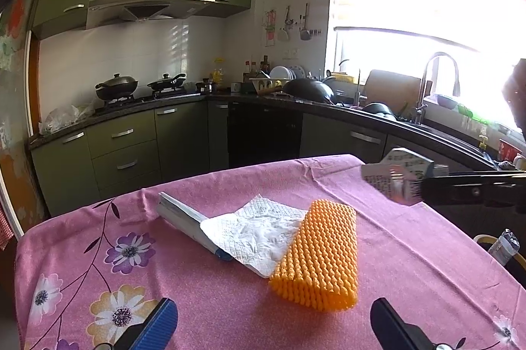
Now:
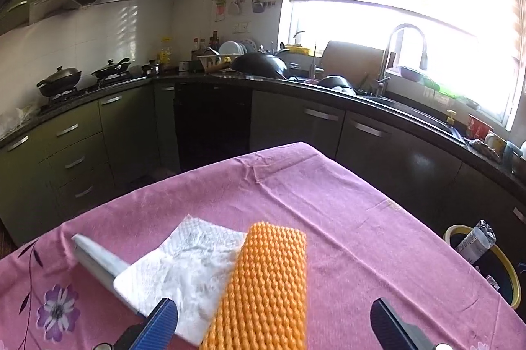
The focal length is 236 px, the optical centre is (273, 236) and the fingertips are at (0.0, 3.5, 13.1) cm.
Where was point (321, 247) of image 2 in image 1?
[366, 226]
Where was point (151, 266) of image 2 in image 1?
[229, 222]
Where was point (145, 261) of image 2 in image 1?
[224, 218]
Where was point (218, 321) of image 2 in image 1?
[288, 256]
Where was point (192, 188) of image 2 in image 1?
[262, 176]
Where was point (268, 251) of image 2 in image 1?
[327, 218]
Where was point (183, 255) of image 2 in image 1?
[256, 219]
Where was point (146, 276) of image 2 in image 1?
[225, 227]
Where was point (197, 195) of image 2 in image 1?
[266, 182]
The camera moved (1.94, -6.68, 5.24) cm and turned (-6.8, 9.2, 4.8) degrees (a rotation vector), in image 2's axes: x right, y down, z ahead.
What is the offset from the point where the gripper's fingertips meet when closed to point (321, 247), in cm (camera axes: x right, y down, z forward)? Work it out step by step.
Match in image 1: (366, 226)
Lens distortion: small
Without the rotation = (366, 226) rotated by (6.8, -9.2, -4.8) degrees = (323, 193)
Disparity in y = 193 - 247 = -54 px
Pixels from centre = 193 - 236 = -43 px
Depth = (focal length * move down - pixels from centre * move ahead) / disparity = (236 * (-6.68) - (-43) * 5.24) / (-54) = (-1576.48 - (-225.32)) / (-54) = -1351.16 / (-54) = 25.0 cm
Right of the camera = (x - centre x) * depth / focal length = (321 - 273) * 25.0 / 236 = 5.1 cm
Down from the camera = (y - centre y) * depth / focal length = (247 - 236) * 25.0 / 236 = 1.2 cm
Offset = (right, down, depth) - fingertips = (5.1, 1.2, 25.0) - (0.0, 3.5, 13.1) = (5.1, -2.3, 11.9) cm
If I closed now, would that point be between the fingertips? no
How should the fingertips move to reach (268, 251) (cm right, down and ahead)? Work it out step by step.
Match in image 1: (327, 218)
Lens distortion: small
Without the rotation = (327, 218) rotated by (6.8, -9.2, -4.8) degrees = (286, 187)
Disparity in y = 187 - 251 = -64 px
Pixels from centre = 187 - 236 = -49 px
Depth = (focal length * move down - pixels from centre * move ahead) / disparity = (236 * (-6.68) - (-49) * 5.24) / (-64) = (-1576.48 - (-256.76)) / (-64) = -1319.72 / (-64) = 20.6 cm
Right of the camera = (x - centre x) * depth / focal length = (268 - 273) * 20.6 / 236 = -0.4 cm
Down from the camera = (y - centre y) * depth / focal length = (251 - 236) * 20.6 / 236 = 1.3 cm
Offset = (right, down, depth) - fingertips = (-0.4, 1.3, 20.6) - (0.0, 3.5, 13.1) = (-0.4, -2.2, 7.5) cm
If I closed now, would that point be between the fingertips? no
